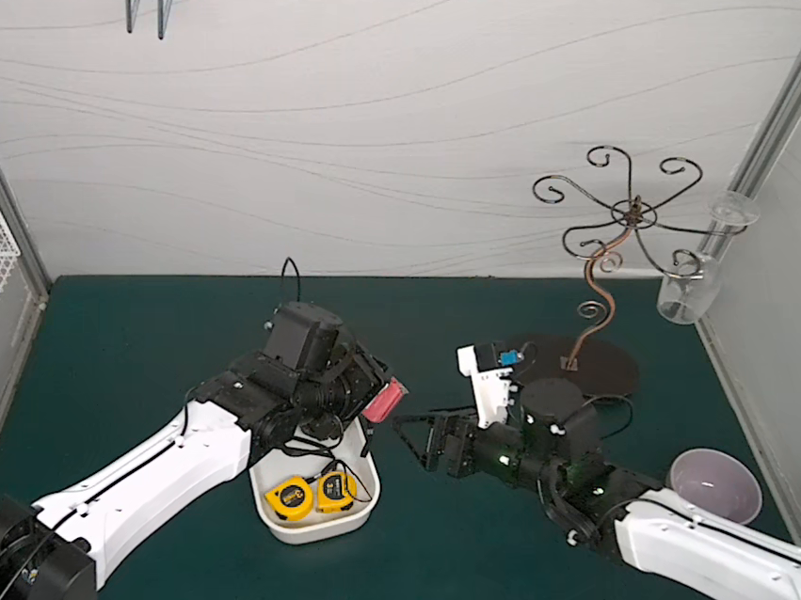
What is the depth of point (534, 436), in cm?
65.8
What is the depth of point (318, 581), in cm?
89.3
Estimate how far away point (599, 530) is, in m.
0.620
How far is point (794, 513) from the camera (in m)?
1.007
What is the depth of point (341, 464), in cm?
96.5
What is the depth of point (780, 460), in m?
1.061
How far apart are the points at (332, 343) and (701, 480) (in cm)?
59.8
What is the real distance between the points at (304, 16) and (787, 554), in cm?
80.5
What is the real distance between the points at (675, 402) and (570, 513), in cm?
54.7
